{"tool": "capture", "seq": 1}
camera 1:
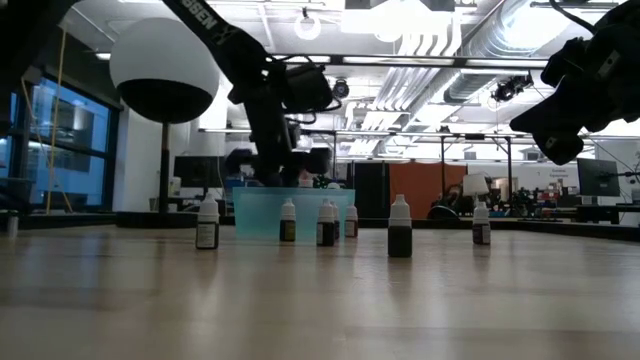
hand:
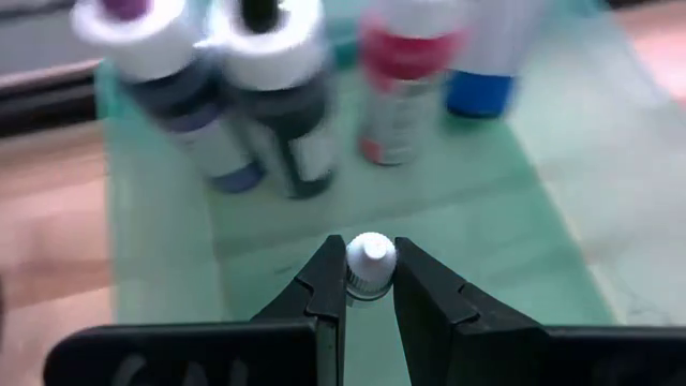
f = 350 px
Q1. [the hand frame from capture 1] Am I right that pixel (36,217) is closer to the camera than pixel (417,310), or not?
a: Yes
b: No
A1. b

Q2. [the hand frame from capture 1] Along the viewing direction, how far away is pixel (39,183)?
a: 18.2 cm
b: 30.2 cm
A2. a

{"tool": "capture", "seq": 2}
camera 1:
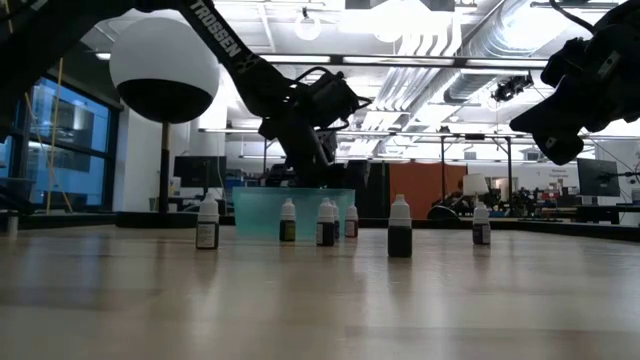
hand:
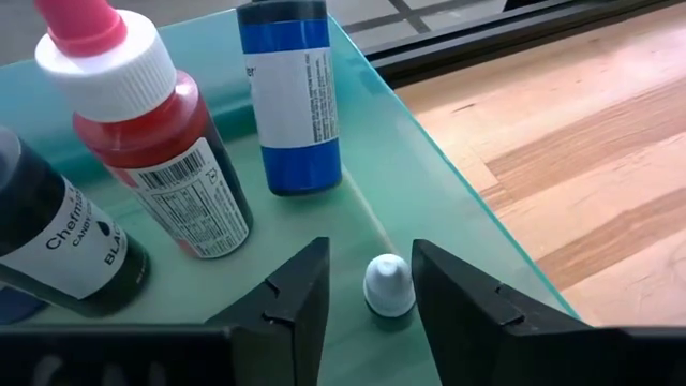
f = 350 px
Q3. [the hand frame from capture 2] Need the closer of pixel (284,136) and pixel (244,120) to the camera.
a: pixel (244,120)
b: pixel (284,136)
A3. b

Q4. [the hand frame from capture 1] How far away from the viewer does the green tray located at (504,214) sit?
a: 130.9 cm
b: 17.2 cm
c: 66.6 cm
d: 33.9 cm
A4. b

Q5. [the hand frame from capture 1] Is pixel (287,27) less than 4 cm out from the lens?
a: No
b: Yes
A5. a

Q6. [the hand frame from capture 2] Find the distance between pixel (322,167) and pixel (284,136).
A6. 2.1 cm.

